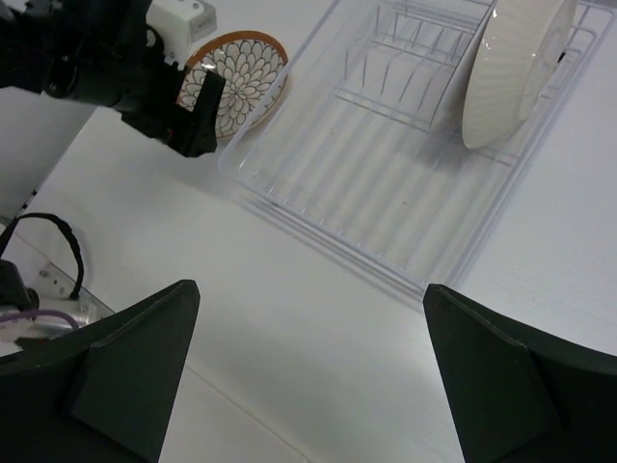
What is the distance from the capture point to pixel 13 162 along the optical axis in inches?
29.03

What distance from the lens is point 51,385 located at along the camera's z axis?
0.218 ft

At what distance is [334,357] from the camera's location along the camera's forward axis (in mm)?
453

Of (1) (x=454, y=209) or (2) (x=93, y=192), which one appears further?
(2) (x=93, y=192)

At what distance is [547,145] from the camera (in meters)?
0.47

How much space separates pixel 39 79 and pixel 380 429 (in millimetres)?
463

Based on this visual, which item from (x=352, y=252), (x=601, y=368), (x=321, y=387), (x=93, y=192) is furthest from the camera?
(x=93, y=192)

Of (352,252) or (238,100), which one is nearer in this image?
(352,252)

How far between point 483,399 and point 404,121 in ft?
1.59

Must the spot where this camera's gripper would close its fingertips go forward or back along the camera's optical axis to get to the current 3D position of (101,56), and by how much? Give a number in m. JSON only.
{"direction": "forward", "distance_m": 0.178}

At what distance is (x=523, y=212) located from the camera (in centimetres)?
44.9

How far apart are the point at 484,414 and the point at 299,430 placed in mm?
386

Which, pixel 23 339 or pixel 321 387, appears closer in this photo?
pixel 321 387

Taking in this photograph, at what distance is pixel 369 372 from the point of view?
43.7 centimetres

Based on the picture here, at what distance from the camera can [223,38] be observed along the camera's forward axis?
0.63 m

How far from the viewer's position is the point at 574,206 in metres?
0.44

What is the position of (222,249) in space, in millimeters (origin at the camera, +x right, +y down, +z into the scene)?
(-133, 19, 542)

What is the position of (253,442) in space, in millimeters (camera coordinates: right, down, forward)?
(-74, 242, 443)

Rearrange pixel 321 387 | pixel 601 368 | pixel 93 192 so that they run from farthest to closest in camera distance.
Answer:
pixel 93 192
pixel 321 387
pixel 601 368

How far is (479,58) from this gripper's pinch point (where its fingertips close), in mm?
286

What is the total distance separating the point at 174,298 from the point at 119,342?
0.04 meters

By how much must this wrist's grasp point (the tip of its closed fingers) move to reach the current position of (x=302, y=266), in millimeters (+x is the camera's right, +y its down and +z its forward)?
(-15, 18, 353)

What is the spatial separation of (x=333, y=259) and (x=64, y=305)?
397mm

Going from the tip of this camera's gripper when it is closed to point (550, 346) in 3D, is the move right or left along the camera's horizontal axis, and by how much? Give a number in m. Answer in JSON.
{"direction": "right", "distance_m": 0.055}

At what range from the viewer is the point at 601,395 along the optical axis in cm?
5.9

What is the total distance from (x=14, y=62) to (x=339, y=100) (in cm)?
39.5

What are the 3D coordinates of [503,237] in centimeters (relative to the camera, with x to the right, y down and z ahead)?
(22.3, 0.2, 44.6)
